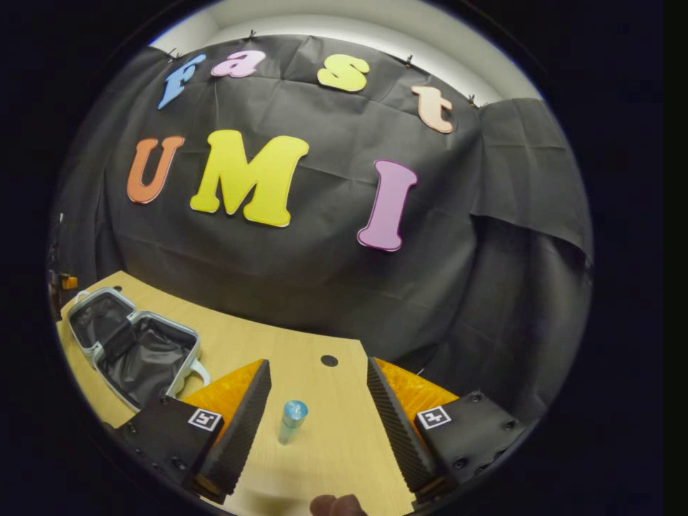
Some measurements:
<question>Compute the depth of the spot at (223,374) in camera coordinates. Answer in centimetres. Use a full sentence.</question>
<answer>The spot at (223,374) sits 43.5 centimeters from the camera.</answer>
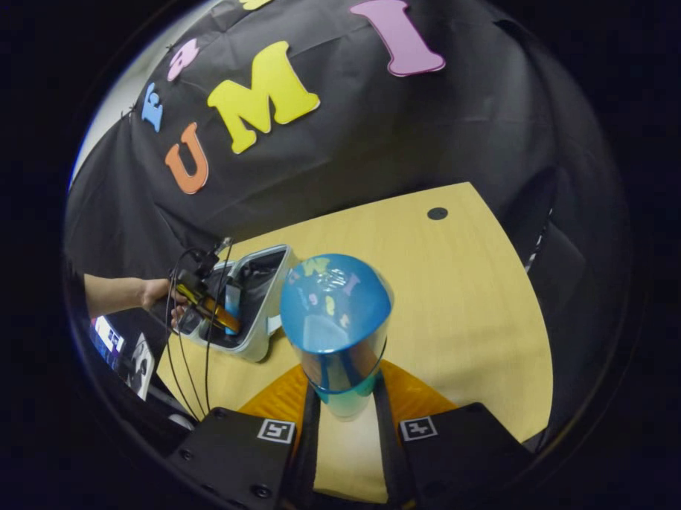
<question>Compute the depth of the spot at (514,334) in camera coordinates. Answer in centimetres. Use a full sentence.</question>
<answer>The spot at (514,334) sits 28.6 centimeters from the camera.</answer>
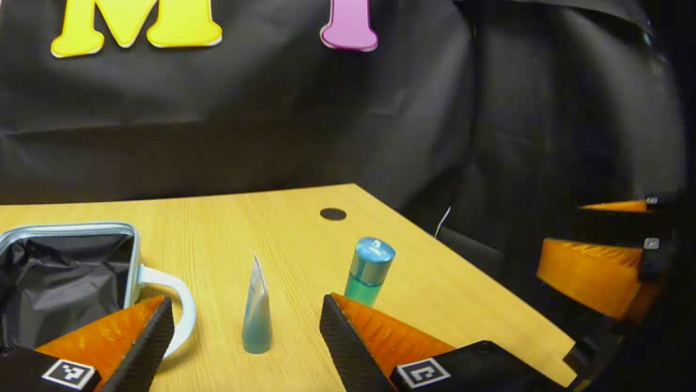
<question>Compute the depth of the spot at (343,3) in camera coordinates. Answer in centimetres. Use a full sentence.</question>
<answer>The spot at (343,3) sits 52.2 centimeters from the camera.</answer>
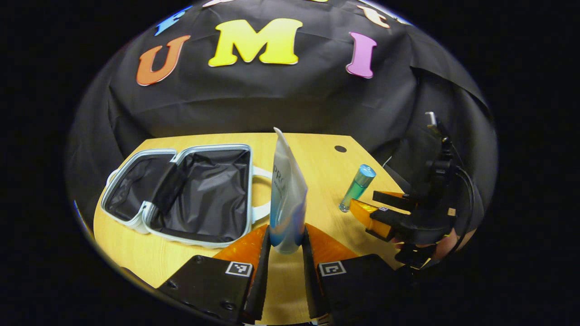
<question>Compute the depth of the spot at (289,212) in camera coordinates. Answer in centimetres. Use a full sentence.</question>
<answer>The spot at (289,212) sits 9.2 centimeters from the camera.</answer>
